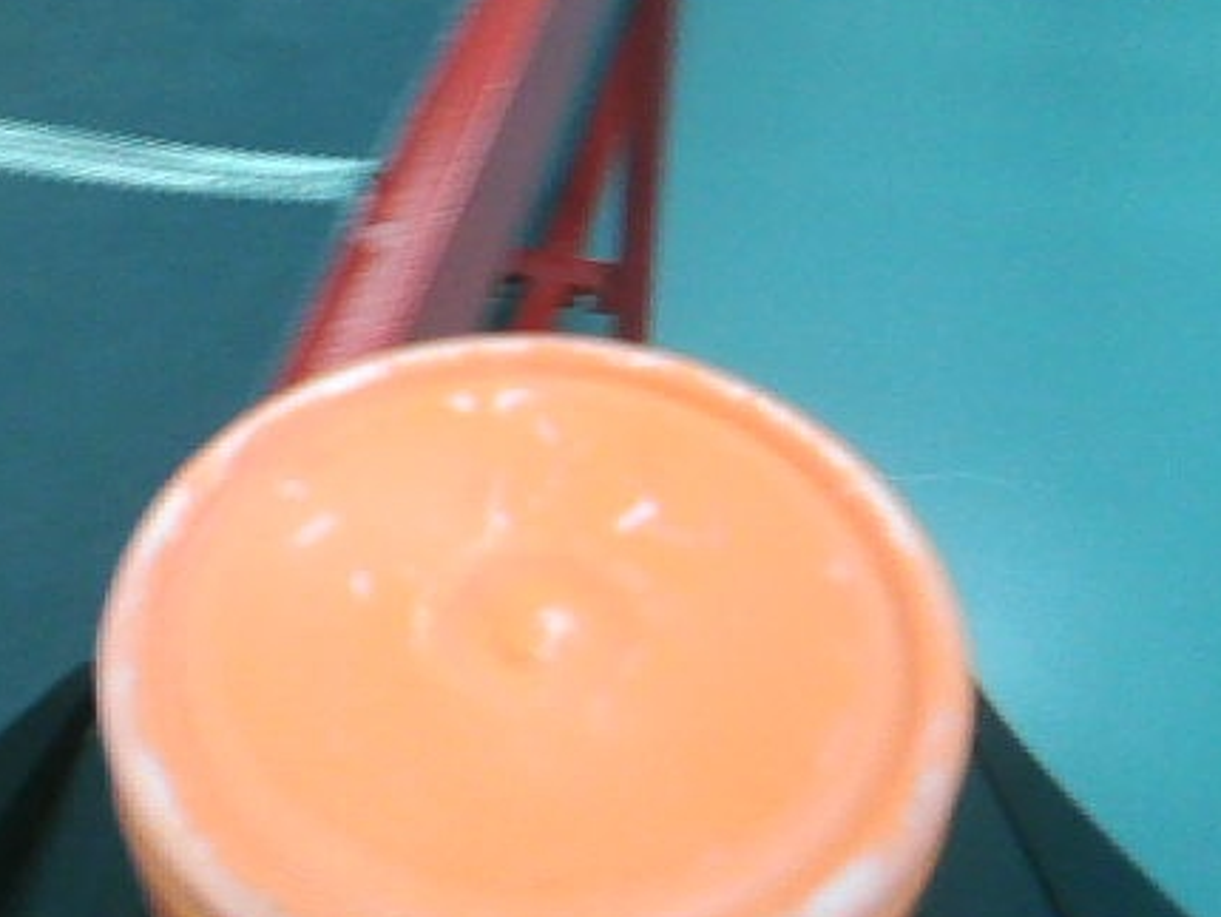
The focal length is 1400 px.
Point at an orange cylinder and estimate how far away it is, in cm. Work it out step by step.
Position in the image: (529, 668)
Endpoints: (100, 714), (972, 714)
Size in pixels = 972 − 100 = 872 px
Actual size ≈ 5.2 cm
Distance from the camera = focal length × actual size / size in pixels = 1400 × 5.2 / 872 = 8.3 cm
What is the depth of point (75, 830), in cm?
9.9
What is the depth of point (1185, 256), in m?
1.895
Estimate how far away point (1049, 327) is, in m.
1.805
